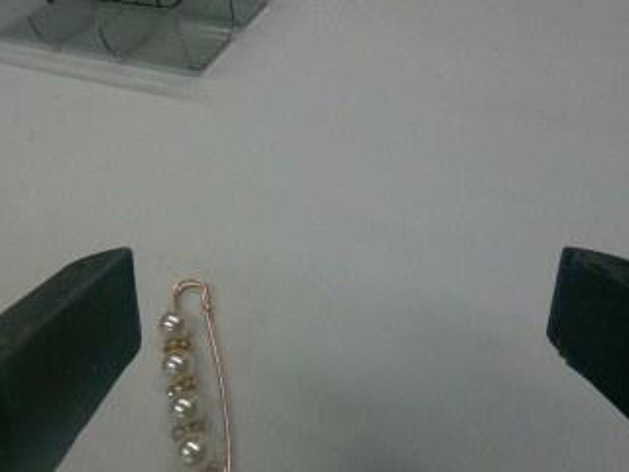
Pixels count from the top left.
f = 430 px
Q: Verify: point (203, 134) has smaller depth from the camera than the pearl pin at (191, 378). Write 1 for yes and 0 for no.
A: 0
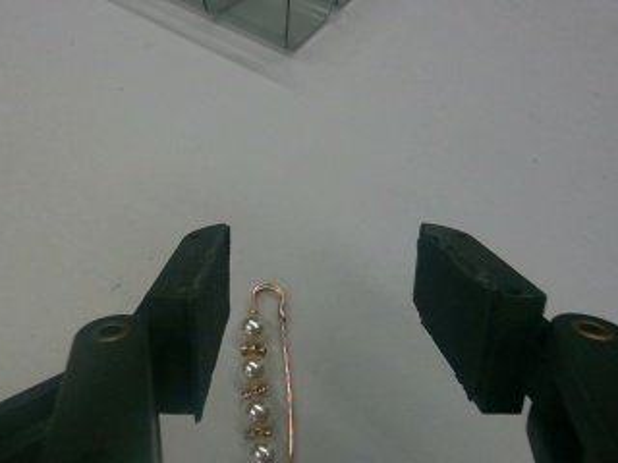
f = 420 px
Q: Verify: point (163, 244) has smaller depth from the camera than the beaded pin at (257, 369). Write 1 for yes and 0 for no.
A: 0
